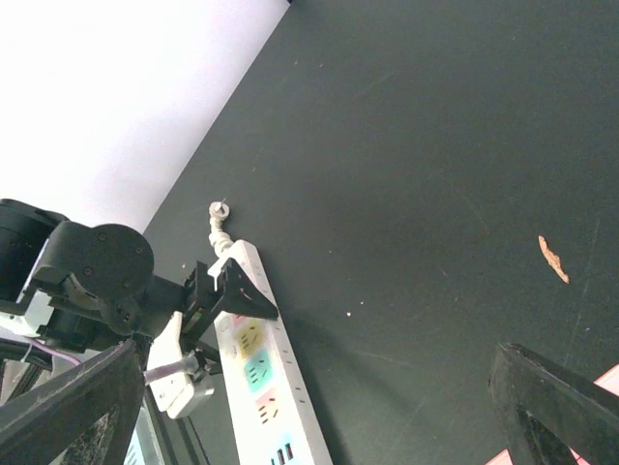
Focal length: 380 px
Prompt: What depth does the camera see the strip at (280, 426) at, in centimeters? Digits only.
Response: 32.9

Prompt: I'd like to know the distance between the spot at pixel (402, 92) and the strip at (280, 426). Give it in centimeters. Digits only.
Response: 38.8

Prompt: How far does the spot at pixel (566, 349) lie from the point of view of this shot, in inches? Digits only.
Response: 9.6

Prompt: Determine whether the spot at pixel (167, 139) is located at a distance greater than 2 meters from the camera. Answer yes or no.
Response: No

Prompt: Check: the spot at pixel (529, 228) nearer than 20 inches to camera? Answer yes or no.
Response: Yes

